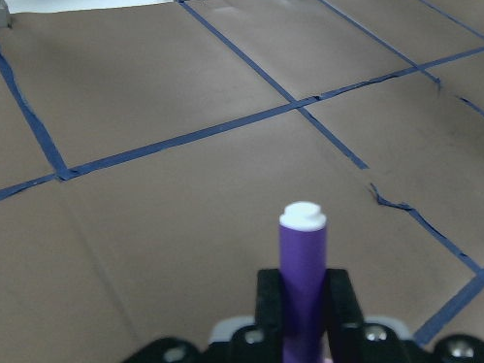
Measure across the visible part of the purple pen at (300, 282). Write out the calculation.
Actual size ≈ 1.3 cm
Edge pixels: (283, 282), (322, 282)
Size in pixels = 322 − 283 = 39 px
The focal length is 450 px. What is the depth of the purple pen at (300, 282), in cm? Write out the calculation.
Depth = focal length × actual size / size in pixels = 450 × 1.3 / 39 = 15.0 cm
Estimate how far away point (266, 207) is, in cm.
36.5
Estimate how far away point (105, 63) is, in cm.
45.9
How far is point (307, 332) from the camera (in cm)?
14.6
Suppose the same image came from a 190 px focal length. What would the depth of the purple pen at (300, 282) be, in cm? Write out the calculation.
Depth = focal length × actual size / size in pixels = 190 × 1.3 / 39 = 6.3 cm
